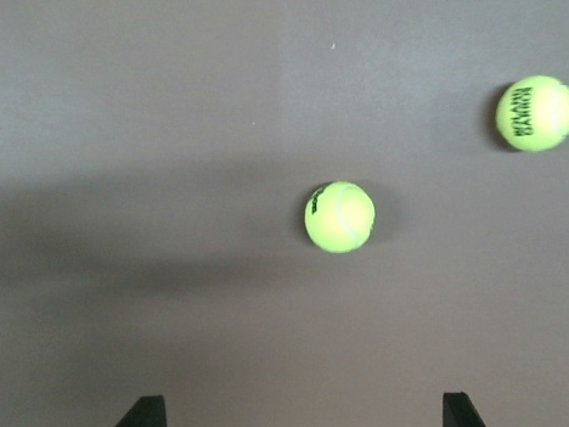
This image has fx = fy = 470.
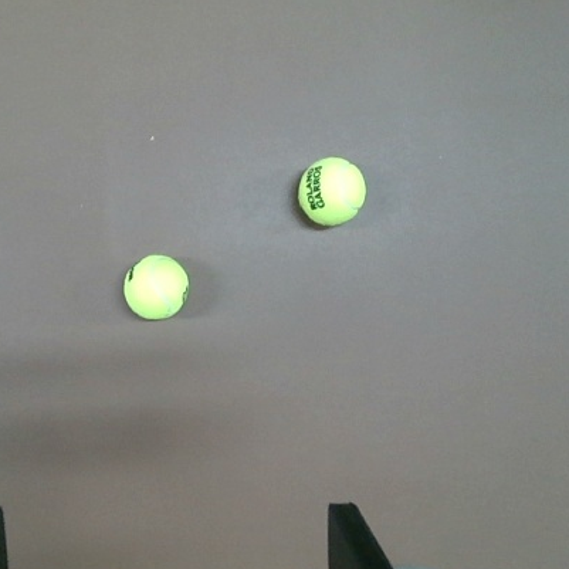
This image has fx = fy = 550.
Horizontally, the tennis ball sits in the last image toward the left.
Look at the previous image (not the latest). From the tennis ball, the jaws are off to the left as seen in the photo.
